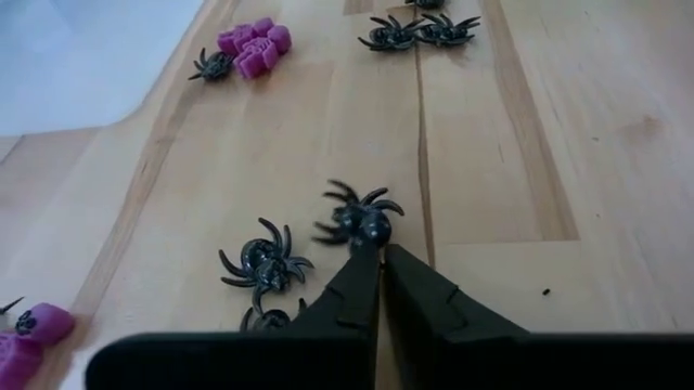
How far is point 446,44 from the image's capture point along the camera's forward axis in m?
0.170

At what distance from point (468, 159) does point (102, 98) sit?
0.687 ft

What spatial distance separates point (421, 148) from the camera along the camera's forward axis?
0.137 metres

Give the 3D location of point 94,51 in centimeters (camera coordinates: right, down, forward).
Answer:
(-18.1, -10.4, 24.7)

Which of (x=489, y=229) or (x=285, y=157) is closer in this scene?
(x=489, y=229)

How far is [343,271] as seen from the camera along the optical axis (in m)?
0.084

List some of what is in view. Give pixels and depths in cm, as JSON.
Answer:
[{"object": "black spider", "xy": [358, 220], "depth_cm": 12.0}]

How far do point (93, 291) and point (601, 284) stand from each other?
6.61 inches

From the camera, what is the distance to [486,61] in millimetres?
159

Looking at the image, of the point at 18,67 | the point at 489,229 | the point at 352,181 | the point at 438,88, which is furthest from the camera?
the point at 18,67

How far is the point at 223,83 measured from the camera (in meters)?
0.191

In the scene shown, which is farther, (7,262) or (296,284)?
(7,262)

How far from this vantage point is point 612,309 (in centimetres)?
9.2

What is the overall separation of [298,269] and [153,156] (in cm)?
10.3

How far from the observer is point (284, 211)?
0.132 metres

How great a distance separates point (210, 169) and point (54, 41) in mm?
234

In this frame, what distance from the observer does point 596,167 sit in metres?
0.117

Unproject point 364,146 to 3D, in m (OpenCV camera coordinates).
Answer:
(0.006, -0.021, 0.143)
